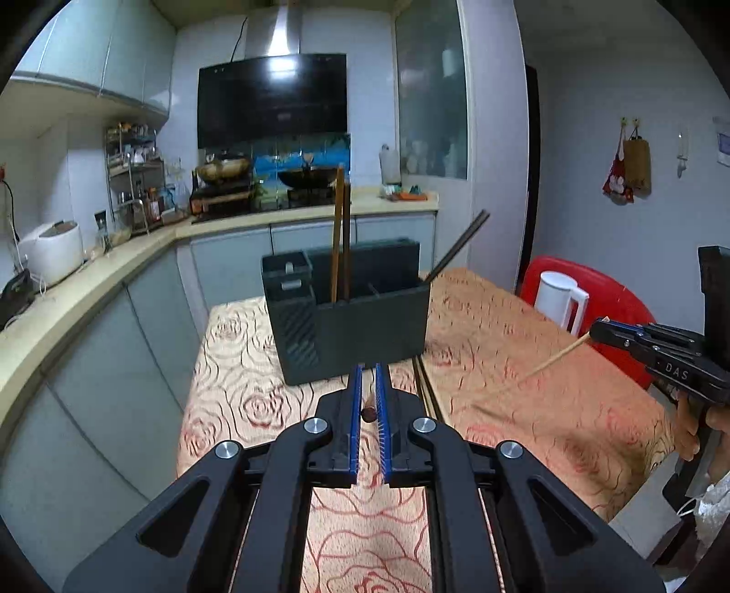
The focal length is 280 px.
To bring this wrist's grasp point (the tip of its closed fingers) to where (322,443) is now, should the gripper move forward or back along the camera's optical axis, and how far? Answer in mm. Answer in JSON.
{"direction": "back", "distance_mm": 57}

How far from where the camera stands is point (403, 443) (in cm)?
7.4

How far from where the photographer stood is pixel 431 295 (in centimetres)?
59.5

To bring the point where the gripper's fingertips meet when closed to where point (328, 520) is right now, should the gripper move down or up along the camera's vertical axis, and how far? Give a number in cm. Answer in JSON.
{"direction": "down", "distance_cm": 16.2}

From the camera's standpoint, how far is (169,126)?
1.126 metres

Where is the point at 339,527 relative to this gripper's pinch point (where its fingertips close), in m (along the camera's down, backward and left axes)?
(0.165, -0.061, 0.022)

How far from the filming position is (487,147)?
881 millimetres

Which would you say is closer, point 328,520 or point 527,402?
point 328,520

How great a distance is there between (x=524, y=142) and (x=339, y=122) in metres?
0.974

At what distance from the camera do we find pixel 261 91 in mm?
1123

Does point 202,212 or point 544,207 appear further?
point 544,207

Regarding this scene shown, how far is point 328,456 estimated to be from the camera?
0.226 ft

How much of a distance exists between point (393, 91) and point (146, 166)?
4.925 feet

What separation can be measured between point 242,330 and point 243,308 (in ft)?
0.291

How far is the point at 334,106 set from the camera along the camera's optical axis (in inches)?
50.21

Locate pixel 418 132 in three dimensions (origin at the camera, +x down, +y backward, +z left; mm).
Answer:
(-904, -1280, -288)

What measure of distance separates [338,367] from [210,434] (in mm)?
193

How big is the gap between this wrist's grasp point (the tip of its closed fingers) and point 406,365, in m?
0.281

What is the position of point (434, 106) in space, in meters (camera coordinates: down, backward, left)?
(-0.918, -1.054, -0.328)

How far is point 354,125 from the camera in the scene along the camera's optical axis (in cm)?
145.0

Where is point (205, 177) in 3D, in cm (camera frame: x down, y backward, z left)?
(-59.4, -108.3, 75.3)

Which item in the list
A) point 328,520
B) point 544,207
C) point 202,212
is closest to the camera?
point 328,520

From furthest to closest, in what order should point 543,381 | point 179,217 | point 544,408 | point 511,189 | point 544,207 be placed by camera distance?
point 544,207, point 179,217, point 511,189, point 543,381, point 544,408

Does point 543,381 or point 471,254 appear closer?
point 543,381

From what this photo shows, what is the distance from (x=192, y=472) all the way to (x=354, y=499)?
22.2cm

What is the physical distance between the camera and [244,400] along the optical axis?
334mm

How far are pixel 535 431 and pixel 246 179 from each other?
140.4 centimetres
